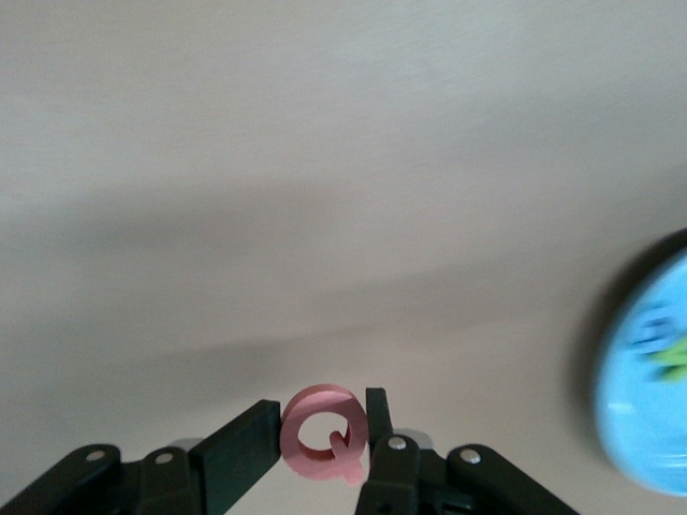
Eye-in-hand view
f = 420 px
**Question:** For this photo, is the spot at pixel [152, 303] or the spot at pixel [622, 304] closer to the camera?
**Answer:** spot at pixel [152, 303]

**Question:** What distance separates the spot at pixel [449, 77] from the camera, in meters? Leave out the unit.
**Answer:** 0.215

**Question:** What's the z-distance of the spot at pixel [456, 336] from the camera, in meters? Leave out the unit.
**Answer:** 0.258

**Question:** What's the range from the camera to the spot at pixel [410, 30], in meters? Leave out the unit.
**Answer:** 0.207

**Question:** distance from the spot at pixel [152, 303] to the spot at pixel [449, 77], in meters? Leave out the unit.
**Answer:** 0.200

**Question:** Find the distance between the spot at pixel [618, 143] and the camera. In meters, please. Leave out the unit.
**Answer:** 0.237

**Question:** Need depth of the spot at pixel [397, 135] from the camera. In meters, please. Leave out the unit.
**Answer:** 0.220

